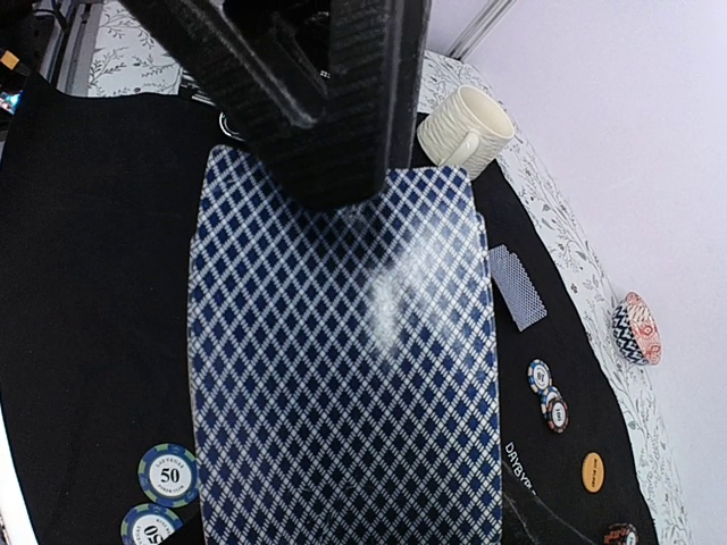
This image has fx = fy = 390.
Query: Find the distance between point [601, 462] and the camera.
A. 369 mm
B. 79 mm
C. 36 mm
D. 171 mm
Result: A
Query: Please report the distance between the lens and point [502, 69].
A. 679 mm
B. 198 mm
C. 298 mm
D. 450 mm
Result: A
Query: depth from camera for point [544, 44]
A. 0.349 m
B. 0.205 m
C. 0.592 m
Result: C
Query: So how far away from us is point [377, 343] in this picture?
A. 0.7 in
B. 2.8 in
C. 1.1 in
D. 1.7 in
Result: B
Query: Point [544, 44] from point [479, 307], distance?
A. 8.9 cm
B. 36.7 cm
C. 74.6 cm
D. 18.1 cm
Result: C
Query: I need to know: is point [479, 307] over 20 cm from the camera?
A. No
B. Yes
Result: A
